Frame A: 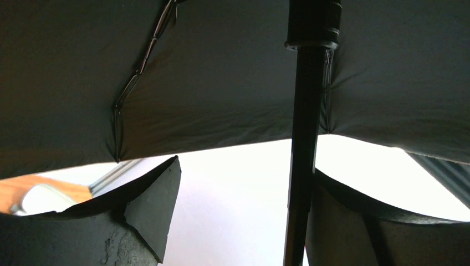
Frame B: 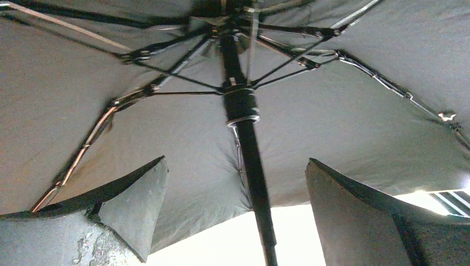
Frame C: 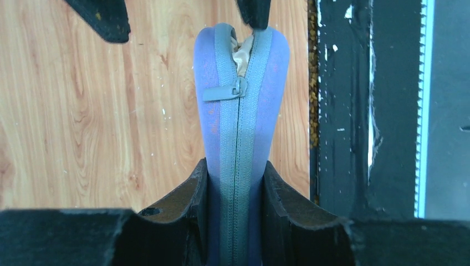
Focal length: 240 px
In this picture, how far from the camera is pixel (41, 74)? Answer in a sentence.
That's 15.7 in.

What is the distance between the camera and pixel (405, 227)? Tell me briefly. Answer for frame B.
Around 2.4 in.

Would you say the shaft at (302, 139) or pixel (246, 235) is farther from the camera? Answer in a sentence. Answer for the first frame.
I think pixel (246, 235).

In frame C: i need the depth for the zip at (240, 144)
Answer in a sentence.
Its depth is about 4.1 in.

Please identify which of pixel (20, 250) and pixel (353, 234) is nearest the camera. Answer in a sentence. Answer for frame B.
That would be pixel (20, 250).

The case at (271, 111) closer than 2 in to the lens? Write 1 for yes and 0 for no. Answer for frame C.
0

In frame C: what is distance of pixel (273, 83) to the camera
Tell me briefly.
Somewhere near 4.2 in.

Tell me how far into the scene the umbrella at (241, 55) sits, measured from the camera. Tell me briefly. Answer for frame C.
4.2 in, roughly.

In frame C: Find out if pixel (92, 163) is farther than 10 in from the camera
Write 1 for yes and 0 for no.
1

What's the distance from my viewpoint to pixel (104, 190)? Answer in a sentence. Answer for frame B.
I'd say 3.7 in.

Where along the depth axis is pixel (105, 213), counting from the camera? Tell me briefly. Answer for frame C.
Approximately 1.3 in.

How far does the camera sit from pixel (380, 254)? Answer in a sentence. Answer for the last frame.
The depth is 1.2 in.

